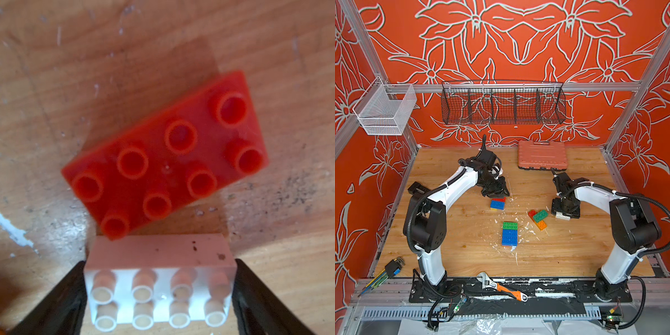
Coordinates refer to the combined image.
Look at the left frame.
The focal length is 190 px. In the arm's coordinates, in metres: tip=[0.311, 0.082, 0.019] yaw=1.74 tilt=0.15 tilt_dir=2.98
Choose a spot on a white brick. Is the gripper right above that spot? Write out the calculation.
White brick: pixel (159, 295)
Going straight down, the gripper lands at: (162, 270)
Offset right in the picture ≈ -0.002 m
Offset up in the picture ≈ -0.001 m
Picture right, in the arm's axes = (cos(yaw), sin(yaw)) = (cos(1.74), sin(1.74)) = (-0.168, 0.986)
Picture up, in the arm's axes = (-sin(yaw), cos(yaw)) = (-0.986, -0.168)
Move = offset right × picture right + offset up × picture up = -0.002 × (-0.168, 0.986) + (-0.001) × (-0.986, -0.168) = (0.001, -0.002) m
New position = tip + move = (0.311, 0.082) + (0.001, -0.002) = (0.312, 0.080) m
Length of the move = √(0.001² + (-0.002)²) = 0.002 m
Lined up (within 0.02 m)? 0.002 < 0.02, so yes
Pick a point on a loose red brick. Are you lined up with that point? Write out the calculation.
Loose red brick: pixel (166, 156)
Going straight down, the gripper lands at: (162, 270)
Offset right in the picture ≈ -0.001 m
Offset up in the picture ≈ 0.062 m
Picture right, in the arm's axes = (cos(yaw), sin(yaw)) = (cos(1.74), sin(1.74)) = (-0.168, 0.986)
Picture up, in the arm's axes = (-sin(yaw), cos(yaw)) = (-0.986, -0.168)
Move = offset right × picture right + offset up × picture up = -0.001 × (-0.168, 0.986) + 0.062 × (-0.986, -0.168) = (-0.061, -0.011) m
New position = tip + move = (0.311, 0.082) + (-0.061, -0.011) = (0.250, 0.071) m
Length of the move = √((-0.061)² + (-0.011)²) = 0.062 m
Lined up (within 0.02 m)? 0.062 ≥ 0.02, so no
